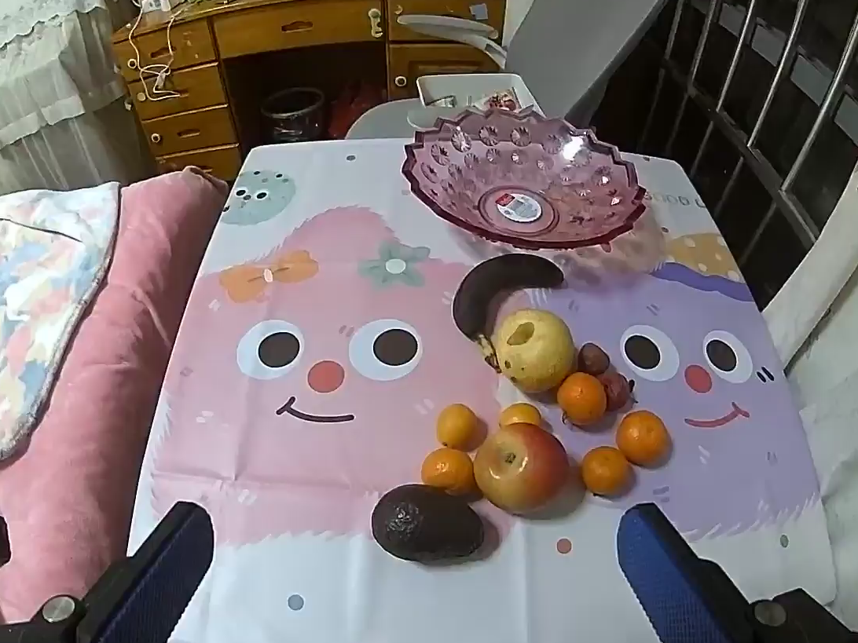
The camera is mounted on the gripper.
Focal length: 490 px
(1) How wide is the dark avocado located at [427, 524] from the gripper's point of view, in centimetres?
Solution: roughly 5.5 centimetres
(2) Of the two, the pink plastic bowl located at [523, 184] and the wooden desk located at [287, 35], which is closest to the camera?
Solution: The pink plastic bowl is closer to the camera.
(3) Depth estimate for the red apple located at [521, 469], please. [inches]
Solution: 13.0 inches from the camera.
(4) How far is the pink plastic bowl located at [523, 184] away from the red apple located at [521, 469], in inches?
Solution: It's about 15.8 inches.
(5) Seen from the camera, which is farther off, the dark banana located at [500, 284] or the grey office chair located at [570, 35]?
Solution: The grey office chair is the farther one.
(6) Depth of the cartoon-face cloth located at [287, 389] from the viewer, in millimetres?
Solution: About 431 millimetres.
